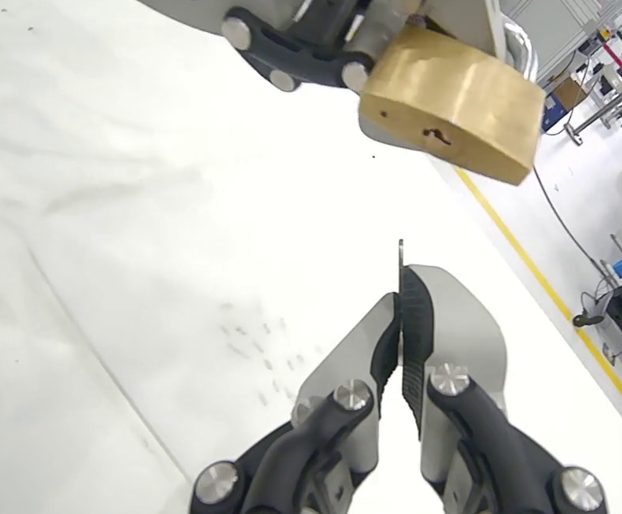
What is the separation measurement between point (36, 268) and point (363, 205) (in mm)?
272

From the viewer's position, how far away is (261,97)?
1.312 ft

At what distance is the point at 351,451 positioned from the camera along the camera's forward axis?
78mm

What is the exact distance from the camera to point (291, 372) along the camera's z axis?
271 mm

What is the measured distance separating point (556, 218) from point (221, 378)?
286.9cm

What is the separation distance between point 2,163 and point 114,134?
7.3 centimetres

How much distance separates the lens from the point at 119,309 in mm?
249

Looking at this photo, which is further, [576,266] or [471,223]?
[576,266]

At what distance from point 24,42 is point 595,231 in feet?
11.607

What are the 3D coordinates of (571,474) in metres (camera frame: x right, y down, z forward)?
(0.050, 0.042, 0.060)

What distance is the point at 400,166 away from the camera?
46.4 cm

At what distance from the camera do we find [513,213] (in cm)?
215.3

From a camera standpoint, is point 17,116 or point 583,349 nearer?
point 17,116

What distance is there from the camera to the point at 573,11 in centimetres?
239.1

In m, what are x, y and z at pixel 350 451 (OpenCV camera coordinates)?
(0.009, 0.042, 0.077)

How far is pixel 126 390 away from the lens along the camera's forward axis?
0.749ft

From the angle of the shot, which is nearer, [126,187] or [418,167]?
[126,187]

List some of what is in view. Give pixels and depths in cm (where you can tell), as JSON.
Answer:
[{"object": "rounded brass padlock", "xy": [453, 105], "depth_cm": 10.2}, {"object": "thin dark metal key", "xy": [399, 260]}]
